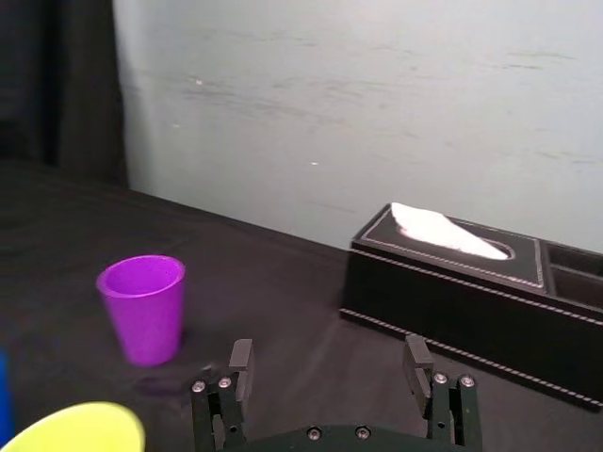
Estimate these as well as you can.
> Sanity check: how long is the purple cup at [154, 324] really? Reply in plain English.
Probably 9.6 centimetres.
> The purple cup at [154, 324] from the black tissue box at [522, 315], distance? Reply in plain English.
approx 30.4 centimetres
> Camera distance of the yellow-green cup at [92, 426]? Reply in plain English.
The depth is 19.0 centimetres.
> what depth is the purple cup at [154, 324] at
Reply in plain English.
Its depth is about 29.6 centimetres.
